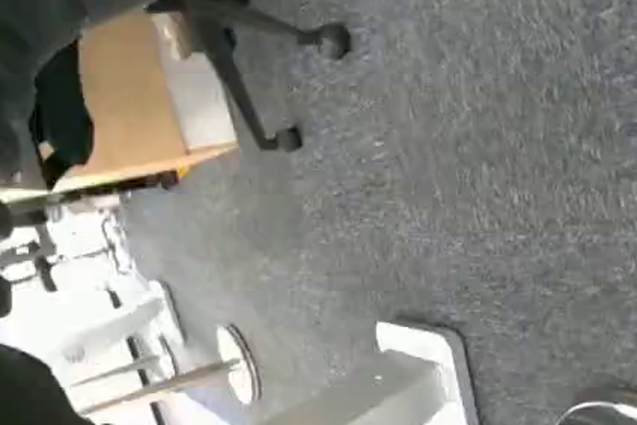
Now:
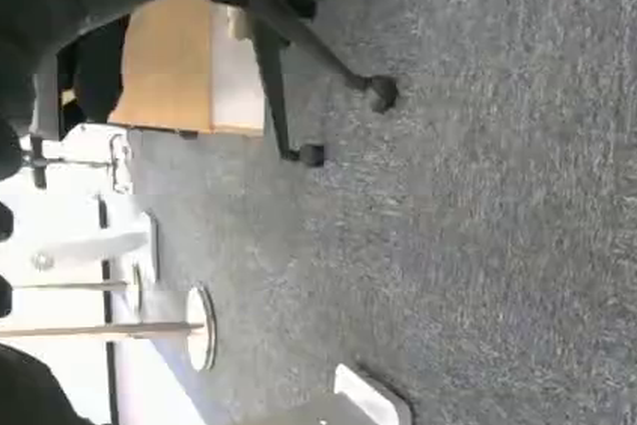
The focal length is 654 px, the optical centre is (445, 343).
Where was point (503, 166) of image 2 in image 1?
[471, 49]
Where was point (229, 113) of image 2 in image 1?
[200, 134]
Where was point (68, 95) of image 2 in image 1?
[46, 151]
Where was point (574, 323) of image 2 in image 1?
[589, 166]
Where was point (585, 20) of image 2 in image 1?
out of view
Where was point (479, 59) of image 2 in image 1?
out of view
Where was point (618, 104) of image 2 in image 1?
out of view
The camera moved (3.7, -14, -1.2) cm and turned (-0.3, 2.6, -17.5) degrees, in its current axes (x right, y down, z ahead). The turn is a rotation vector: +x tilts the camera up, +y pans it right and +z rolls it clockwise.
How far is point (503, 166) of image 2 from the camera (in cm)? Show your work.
Match in image 1: (471, 49)
Lens distortion: small
Without the rotation = (471, 49) rotated by (0.3, -2.6, 17.5) degrees = (529, 63)
Parallax in y = 63 - 166 = -103 px
Pixels from centre = 63 - 343 = -280 px
Depth = (focal length * move down - pixels from centre * move ahead) / parallax = (654 * (-14) - (-280) * (-1.2)) / (-103) = (-9156 - 336) / (-103) = -9492 / (-103) = 92.2 cm
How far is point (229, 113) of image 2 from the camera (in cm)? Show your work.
Match in image 1: (200, 134)
Lens distortion: small
Without the rotation = (200, 134) rotated by (0.3, -2.6, 17.5) degrees = (242, 57)
Parallax in y = 57 - 113 = -56 px
Pixels from centre = 57 - 343 = -286 px
Depth = (focal length * move down - pixels from centre * move ahead) / parallax = (654 * (-14) - (-286) * (-1.2)) / (-56) = (-9156 - 343.2) / (-56) = -9499.2 / (-56) = 169.6 cm
